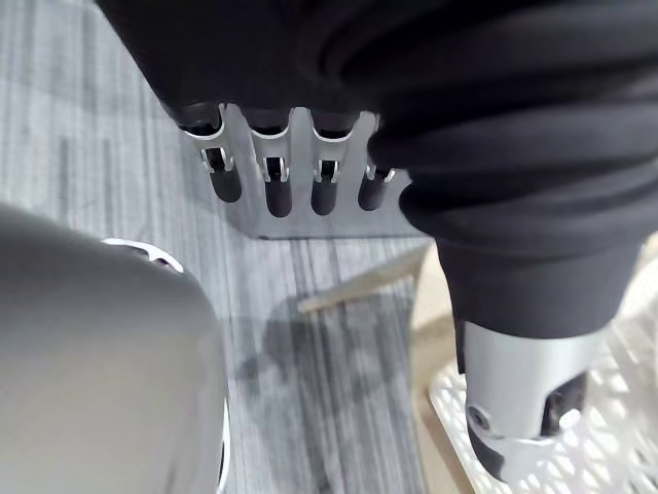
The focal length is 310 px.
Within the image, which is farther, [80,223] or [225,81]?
[80,223]

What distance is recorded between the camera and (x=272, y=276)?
0.633 metres

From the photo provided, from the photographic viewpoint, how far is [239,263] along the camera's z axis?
0.614m

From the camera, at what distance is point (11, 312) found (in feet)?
0.359

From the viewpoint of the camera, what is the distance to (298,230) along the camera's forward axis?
0.678 m

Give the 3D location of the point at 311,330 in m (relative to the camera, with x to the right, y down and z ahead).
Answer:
(-0.052, 0.150, 0.635)

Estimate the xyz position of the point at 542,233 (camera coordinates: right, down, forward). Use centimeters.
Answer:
(3.6, -0.4, 5.4)

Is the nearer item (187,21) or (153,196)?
(187,21)

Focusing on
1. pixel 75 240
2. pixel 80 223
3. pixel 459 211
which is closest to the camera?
pixel 459 211

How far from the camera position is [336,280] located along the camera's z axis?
68.1 cm

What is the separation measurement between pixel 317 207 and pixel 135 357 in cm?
11.7

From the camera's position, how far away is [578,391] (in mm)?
72

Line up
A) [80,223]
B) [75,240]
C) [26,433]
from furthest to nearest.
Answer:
[80,223]
[75,240]
[26,433]

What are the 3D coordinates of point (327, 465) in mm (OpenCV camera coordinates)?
(-16, 391, 584)

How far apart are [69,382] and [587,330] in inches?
6.16

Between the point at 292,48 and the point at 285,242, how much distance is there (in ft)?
1.992

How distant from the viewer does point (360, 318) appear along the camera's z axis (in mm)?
680

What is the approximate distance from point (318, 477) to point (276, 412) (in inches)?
5.60

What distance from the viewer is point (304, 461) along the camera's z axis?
57.2 centimetres

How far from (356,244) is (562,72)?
677 millimetres

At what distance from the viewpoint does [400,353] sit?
0.694 m

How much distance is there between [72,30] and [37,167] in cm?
30.8

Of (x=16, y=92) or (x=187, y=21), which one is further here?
(x=16, y=92)
